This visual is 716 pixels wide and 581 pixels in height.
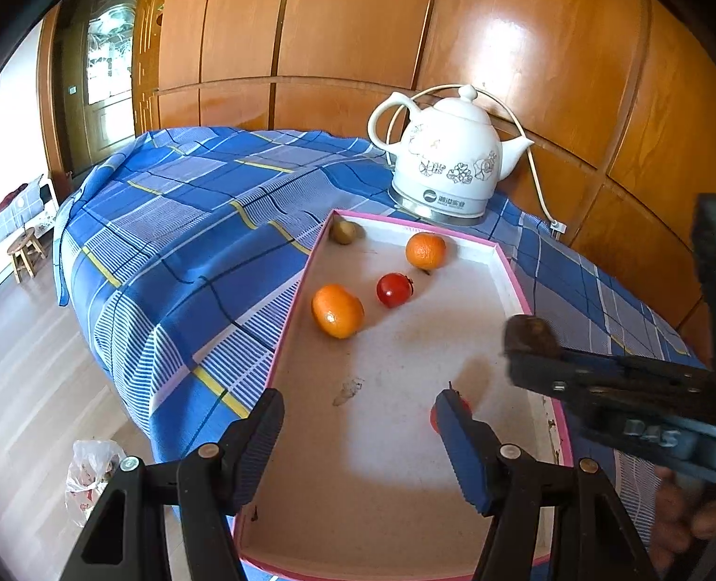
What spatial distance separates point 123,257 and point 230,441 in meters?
0.299

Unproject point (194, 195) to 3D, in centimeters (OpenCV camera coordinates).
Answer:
(-24.2, -14.6, 36.4)

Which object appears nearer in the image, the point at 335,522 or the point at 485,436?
the point at 485,436

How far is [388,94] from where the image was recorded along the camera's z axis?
0.500 m

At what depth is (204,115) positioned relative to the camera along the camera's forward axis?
760mm

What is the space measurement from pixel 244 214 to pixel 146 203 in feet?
0.672

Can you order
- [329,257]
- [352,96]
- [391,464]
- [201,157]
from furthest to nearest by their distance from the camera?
[352,96], [201,157], [329,257], [391,464]

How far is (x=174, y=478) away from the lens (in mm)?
58

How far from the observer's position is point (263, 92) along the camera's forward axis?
62.1cm

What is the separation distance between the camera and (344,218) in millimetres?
298

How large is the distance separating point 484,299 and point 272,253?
208 mm

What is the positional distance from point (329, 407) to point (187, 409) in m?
0.094

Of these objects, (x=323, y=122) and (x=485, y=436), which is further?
(x=323, y=122)

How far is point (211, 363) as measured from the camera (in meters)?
0.175

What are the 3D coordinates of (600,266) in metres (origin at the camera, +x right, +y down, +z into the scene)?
(0.490, -0.064, 0.433)

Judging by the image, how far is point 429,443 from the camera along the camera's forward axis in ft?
0.505

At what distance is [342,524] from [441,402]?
8.7 centimetres

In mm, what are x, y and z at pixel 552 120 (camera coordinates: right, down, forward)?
(340, -314, 359)

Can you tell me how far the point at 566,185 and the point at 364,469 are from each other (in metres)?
0.557

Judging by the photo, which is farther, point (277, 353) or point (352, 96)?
point (352, 96)

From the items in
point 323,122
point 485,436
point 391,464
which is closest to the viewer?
point 485,436

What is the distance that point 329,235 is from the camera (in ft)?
0.941

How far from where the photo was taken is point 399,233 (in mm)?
302
